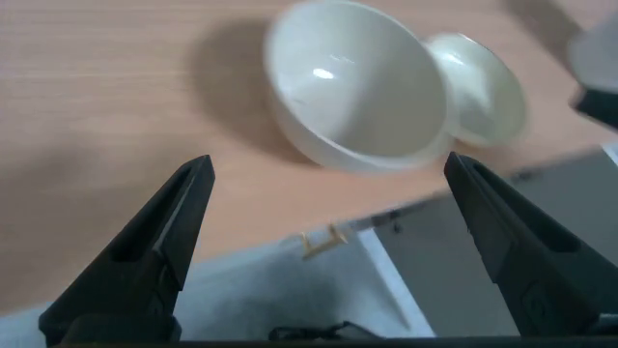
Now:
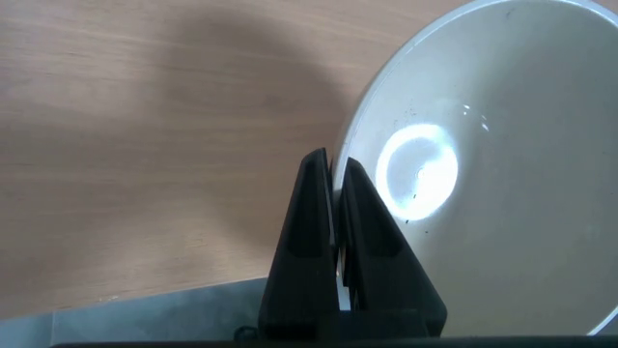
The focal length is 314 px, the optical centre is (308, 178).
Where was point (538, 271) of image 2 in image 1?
hidden
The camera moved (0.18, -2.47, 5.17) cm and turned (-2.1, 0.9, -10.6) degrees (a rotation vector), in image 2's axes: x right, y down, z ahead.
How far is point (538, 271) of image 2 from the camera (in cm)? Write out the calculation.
Match in image 1: hidden, so can't triangulate
Depth ≈ 16.6 cm
